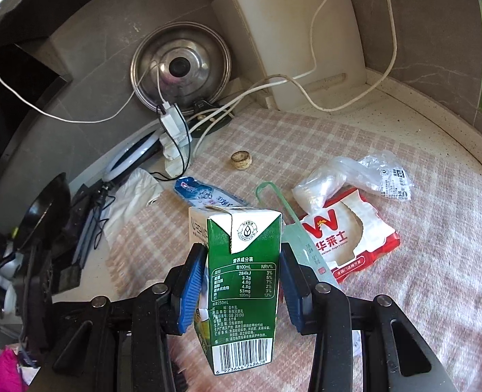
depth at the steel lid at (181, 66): 48.5 centimeters
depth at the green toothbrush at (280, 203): 29.2 centimeters
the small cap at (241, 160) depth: 35.1 centimeters
